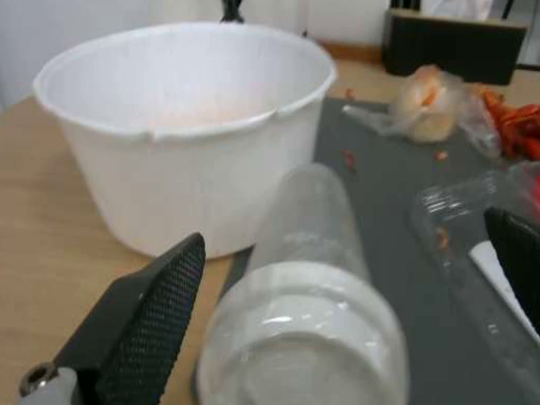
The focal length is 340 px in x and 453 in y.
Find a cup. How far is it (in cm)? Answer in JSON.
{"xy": [307, 311], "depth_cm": 11.9}
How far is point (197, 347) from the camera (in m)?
0.213
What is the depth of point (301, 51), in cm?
34.3
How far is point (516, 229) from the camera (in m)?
0.100
